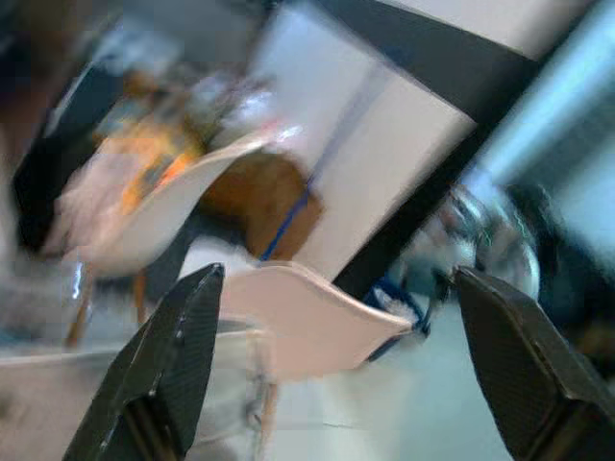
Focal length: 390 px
Find the distance between pixel 41,321 and the camera.
a: 3262 millimetres
b: 810 millimetres
c: 1626 millimetres
=> b
Please identify which of pixel 140,424 and pixel 483,317 is nearest the camera.
a: pixel 140,424
b: pixel 483,317
=> a
how far is pixel 169,157 from pixel 542,406 in real life
a: 3465 millimetres
b: 370 millimetres
c: 1644 millimetres
d: 780 millimetres
=> d
ok so pixel 169,157 and pixel 180,300, which one is further away from the camera in this shot
a: pixel 180,300
b: pixel 169,157
=> b
Distance, pixel 140,424 to pixel 180,300?
a: 15 millimetres
b: 8 millimetres
c: 48 millimetres
d: 26 millimetres
=> d
Report the depth value at pixel 542,406.
a: 109 millimetres
b: 71 millimetres
=> b
Compute the depth of pixel 188,406 in camera coordinates.
a: 24 millimetres
b: 82 millimetres
c: 45 millimetres
=> b
